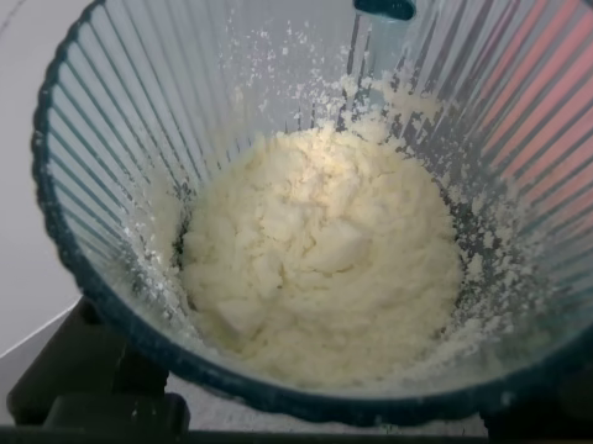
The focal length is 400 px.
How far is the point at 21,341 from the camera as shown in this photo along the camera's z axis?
61.6 cm

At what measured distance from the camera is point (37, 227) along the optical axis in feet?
1.274

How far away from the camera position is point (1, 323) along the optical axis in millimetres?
554

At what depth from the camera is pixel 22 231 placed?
15.24 inches

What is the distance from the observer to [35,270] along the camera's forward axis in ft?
1.492

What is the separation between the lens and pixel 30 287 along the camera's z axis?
486 mm

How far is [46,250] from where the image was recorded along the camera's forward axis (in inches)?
16.87

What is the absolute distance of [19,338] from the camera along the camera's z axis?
0.605 m
